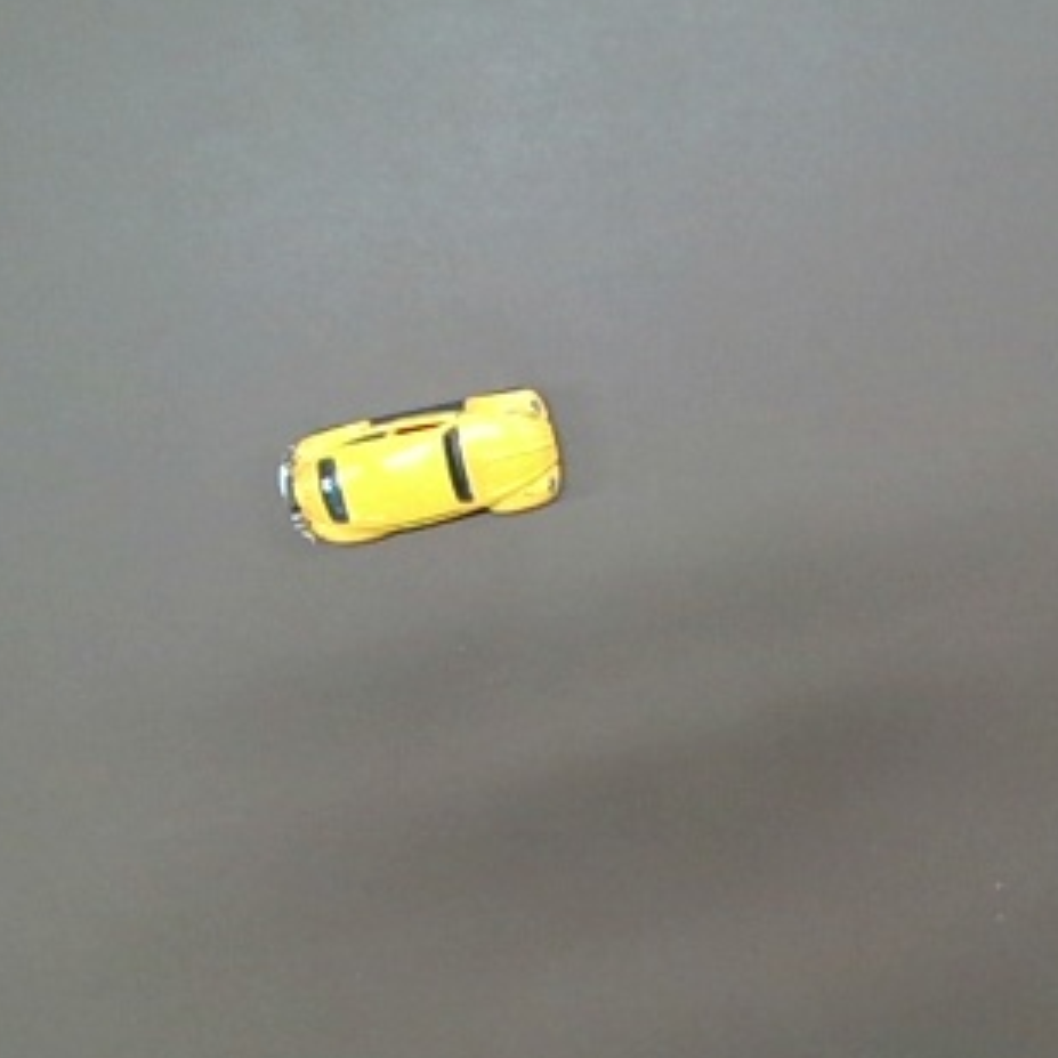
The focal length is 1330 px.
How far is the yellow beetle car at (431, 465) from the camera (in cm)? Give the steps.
Real size ≈ 10.9 cm
Edges: (286, 495), (555, 441)
Size in the image = √((555 - 286)² + (495 - 441)²) = 274 px
Distance from the camera = focal length × real size / size in the image = 1330 × 10.9 / 274 = 52.9 cm
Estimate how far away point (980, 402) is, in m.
0.545
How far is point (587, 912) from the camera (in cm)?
58.7
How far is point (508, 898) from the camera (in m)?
0.584
